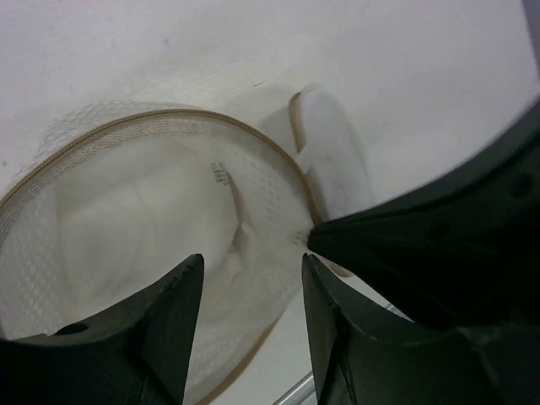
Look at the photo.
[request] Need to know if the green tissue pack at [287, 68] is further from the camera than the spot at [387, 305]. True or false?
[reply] This image doesn't seem to have a green tissue pack in it.
